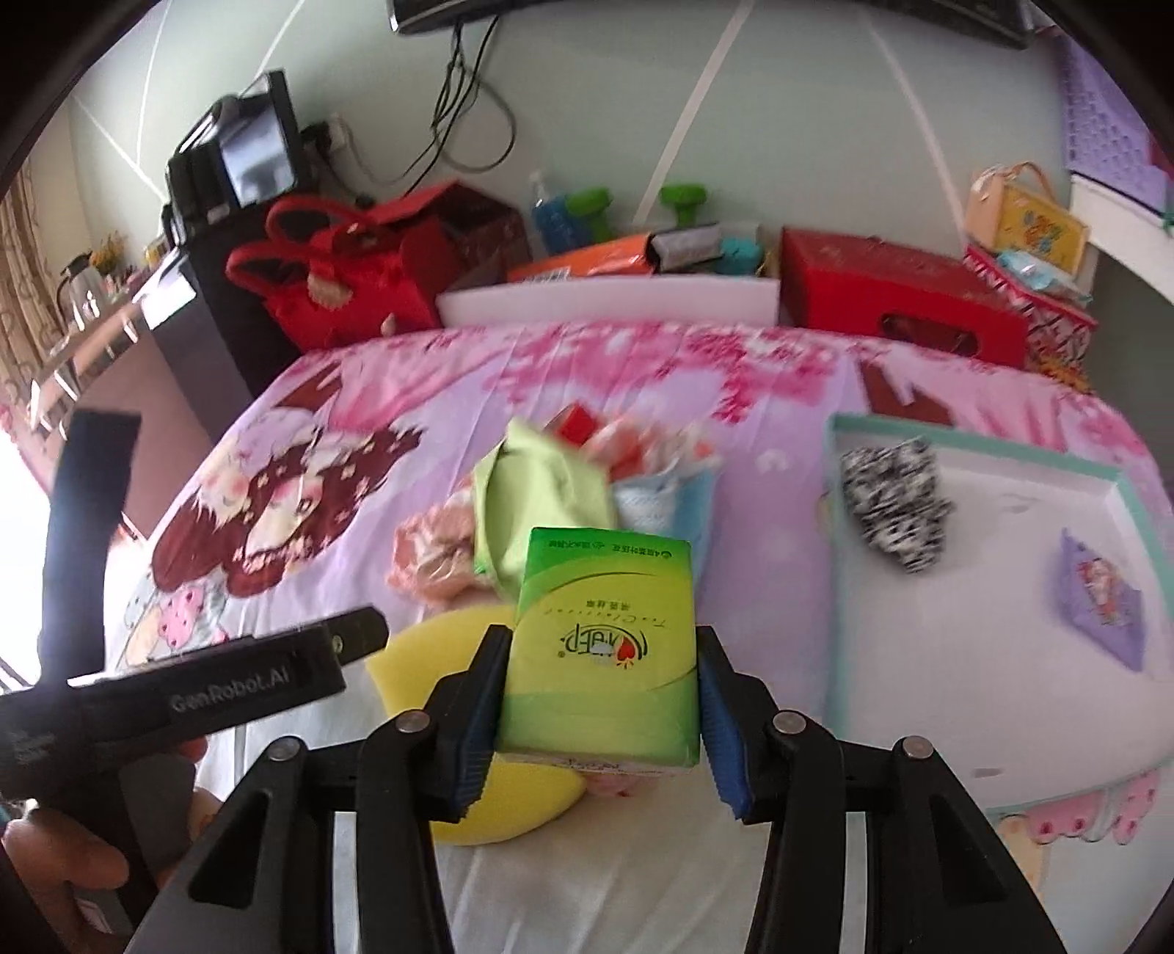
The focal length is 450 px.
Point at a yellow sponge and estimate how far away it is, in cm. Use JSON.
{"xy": [523, 796], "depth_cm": 13.6}
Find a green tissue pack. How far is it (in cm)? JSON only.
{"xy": [601, 677], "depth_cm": 9.8}
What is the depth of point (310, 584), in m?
0.250
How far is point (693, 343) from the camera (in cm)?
37.9
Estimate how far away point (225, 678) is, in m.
0.081
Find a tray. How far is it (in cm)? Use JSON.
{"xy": [960, 654], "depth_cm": 15.9}
